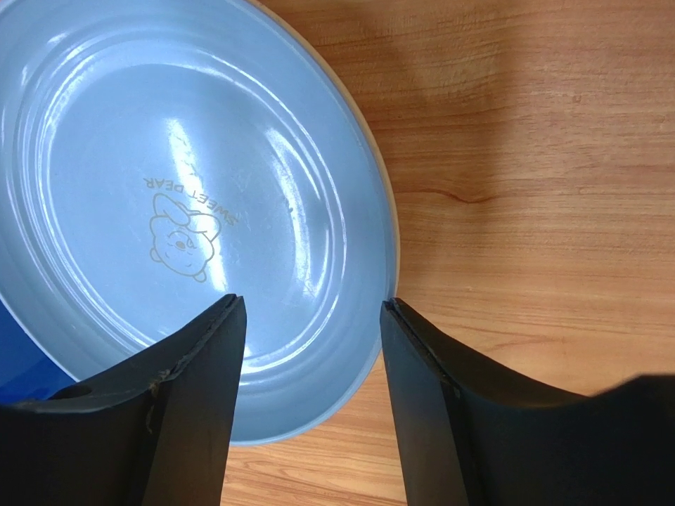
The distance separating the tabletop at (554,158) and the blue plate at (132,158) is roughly seventeen centimetres.
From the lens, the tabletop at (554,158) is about sixteen centimetres away.
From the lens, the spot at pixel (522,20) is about fifteen centimetres away.
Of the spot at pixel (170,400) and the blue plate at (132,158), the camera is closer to the spot at pixel (170,400).
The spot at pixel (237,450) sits twenty-eight centimetres from the camera.
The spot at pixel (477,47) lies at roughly fifteen centimetres from the camera.
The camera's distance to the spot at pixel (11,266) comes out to twenty-one centimetres.
